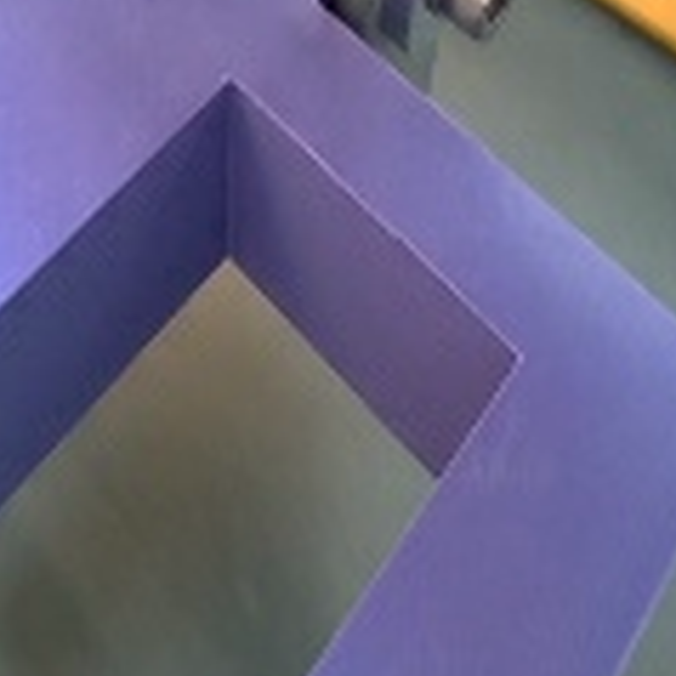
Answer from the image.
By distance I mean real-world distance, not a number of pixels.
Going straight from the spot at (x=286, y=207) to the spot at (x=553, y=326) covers 4 centimetres.
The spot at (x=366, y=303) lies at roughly 12 centimetres from the camera.
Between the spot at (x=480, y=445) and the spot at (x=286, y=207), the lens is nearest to the spot at (x=480, y=445).
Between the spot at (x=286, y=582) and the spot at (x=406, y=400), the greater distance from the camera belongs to the spot at (x=286, y=582).
